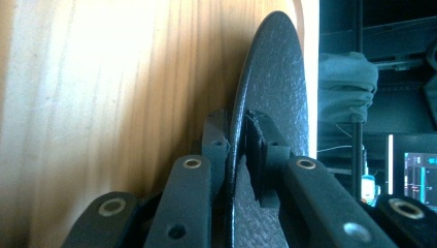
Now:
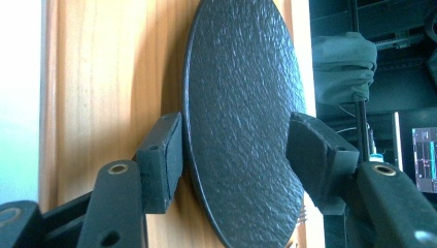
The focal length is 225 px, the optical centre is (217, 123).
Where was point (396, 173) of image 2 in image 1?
on the gripper
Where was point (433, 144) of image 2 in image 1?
[424, 169]
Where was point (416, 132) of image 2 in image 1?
[409, 157]
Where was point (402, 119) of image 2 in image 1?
[396, 141]
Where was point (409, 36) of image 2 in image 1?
[409, 60]
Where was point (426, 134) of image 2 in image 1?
[417, 159]
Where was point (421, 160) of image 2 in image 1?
[410, 184]
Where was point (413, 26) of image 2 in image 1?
[415, 51]
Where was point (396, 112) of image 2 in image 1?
[390, 134]
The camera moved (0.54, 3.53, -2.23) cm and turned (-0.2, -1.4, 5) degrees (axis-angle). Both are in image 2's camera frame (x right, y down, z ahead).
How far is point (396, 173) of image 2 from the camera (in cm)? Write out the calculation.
Match in image 1: it moves with the camera, so can't triangulate
Estimated depth ≈ 6.5 cm
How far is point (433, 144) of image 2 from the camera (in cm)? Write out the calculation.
Match in image 1: (424, 169)
Lens distortion: small
With the camera's turn undone = (424, 169) rotated by (0.2, 1.4, -5) degrees = (438, 150)
Shift in y = 150 − 144 = 6 px, too small to triangulate
Estimated depth ≈ 122.8 cm
